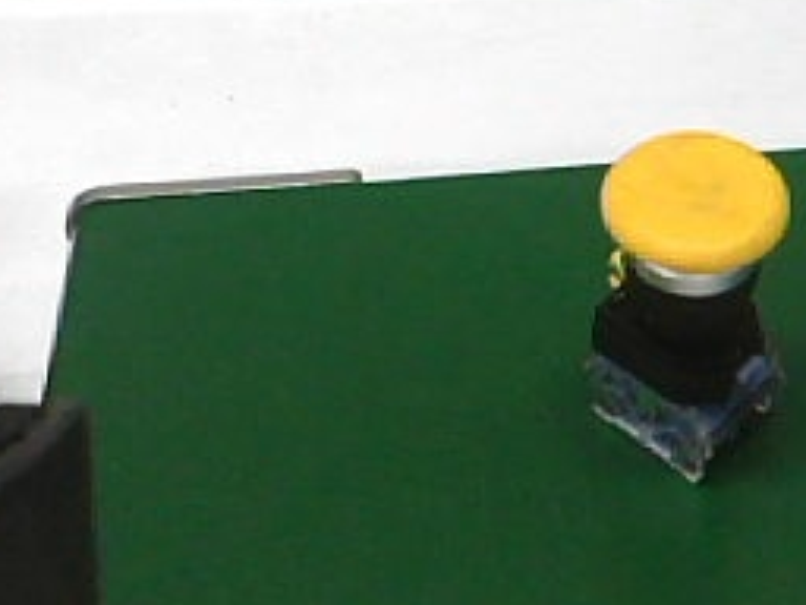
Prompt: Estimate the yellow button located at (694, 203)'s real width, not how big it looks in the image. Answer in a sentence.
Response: It's about 3.8 cm across.

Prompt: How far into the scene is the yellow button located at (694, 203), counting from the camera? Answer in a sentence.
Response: The depth is 31.1 cm.

